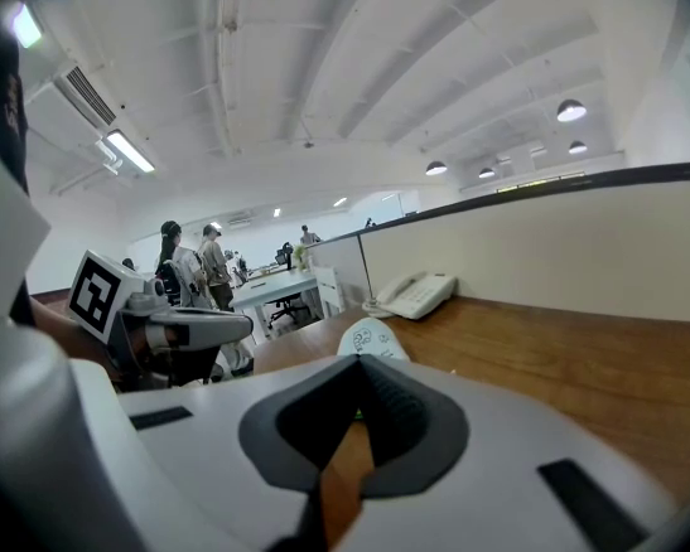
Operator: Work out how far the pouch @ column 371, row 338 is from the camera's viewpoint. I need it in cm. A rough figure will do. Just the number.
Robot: 35
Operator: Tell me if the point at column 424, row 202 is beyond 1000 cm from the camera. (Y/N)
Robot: N
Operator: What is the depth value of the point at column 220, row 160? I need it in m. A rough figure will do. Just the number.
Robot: 3.14
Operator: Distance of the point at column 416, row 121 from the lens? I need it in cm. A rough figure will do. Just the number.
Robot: 329
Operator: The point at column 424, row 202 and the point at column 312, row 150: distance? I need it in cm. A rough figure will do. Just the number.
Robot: 329
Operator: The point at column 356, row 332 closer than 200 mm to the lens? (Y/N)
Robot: N
